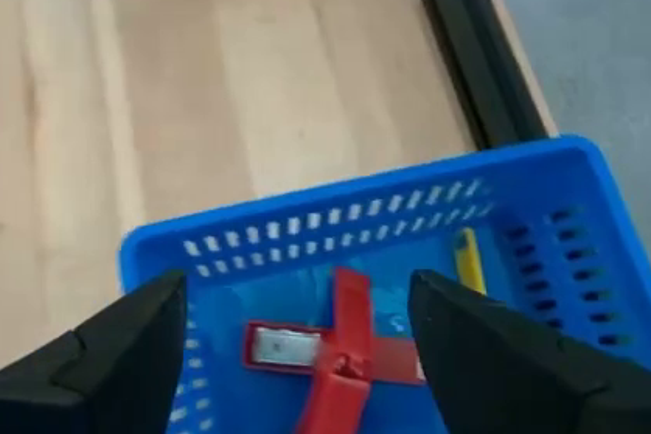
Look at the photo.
The side offset from the fingertips to the blue basket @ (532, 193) works out to three inches right.
Ignoring sideways offset, the blue basket is ahead of the fingertips along the gripper's pointing direction by three inches.
